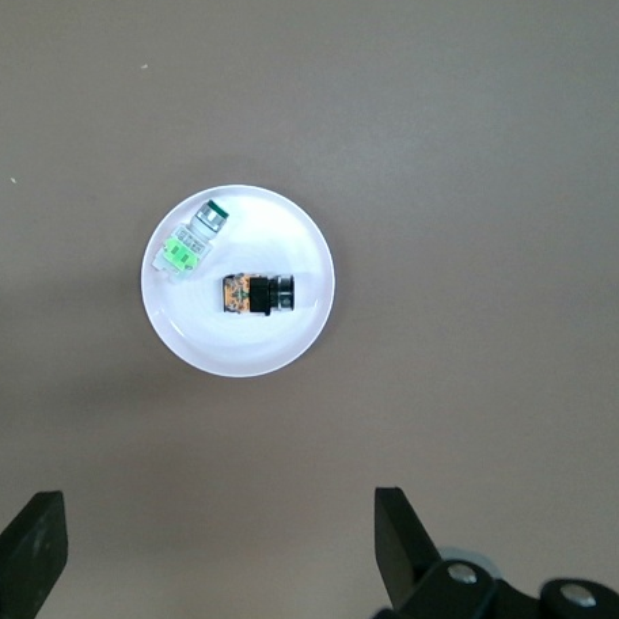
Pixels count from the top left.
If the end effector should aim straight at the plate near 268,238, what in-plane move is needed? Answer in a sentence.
The alignment correction needed for the plate near 268,238 in the gripper frame is 2.8 cm right and 8.6 cm up.
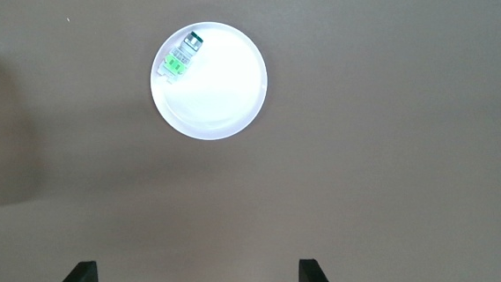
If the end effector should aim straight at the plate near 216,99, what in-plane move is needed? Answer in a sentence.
The alignment correction needed for the plate near 216,99 in the gripper frame is 0.6 cm right and 8.4 cm up.
